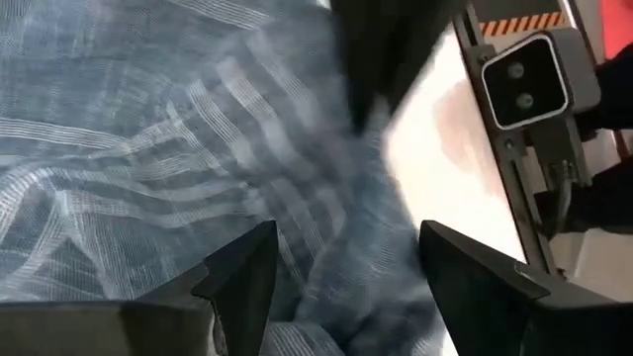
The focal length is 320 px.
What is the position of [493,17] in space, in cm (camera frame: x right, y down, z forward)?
(12.1, -11.4, 22.0)

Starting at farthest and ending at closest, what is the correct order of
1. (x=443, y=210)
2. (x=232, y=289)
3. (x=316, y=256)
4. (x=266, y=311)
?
(x=443, y=210) → (x=316, y=256) → (x=266, y=311) → (x=232, y=289)

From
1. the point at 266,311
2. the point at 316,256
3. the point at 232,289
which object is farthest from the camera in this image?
the point at 316,256

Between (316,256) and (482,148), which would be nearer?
(316,256)

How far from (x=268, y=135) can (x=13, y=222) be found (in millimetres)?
92

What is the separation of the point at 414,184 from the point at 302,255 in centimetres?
8.6

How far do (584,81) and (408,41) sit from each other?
0.13 metres

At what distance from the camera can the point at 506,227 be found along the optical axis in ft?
0.66

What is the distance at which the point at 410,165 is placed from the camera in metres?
0.19

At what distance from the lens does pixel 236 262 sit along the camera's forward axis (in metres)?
0.07

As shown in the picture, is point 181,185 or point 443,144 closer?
point 181,185

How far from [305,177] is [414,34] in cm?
7.6

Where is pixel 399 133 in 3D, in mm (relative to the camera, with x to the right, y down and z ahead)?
(47, -28, 187)

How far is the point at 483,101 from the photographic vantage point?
207 mm

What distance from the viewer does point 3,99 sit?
12.9 cm

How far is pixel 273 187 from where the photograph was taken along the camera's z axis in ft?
0.47

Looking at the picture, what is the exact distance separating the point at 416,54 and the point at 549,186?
6.68 inches

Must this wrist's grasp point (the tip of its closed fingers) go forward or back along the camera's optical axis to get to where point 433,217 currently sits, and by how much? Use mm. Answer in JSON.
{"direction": "forward", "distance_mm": 76}

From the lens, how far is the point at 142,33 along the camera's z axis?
14.8 centimetres

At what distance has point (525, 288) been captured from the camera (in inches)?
2.40

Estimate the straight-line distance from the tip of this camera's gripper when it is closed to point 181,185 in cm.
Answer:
7.5

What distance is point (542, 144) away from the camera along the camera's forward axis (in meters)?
0.19

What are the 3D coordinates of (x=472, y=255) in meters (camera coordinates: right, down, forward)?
(0.037, 0.018, 0.076)

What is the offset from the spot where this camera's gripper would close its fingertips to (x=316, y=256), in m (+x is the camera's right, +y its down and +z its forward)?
(-0.011, 0.012, 0.023)

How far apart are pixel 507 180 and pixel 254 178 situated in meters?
0.16

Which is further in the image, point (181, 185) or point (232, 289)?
point (181, 185)

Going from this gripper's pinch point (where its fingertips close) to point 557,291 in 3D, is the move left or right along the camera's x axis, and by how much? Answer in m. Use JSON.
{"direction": "right", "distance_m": 0.035}
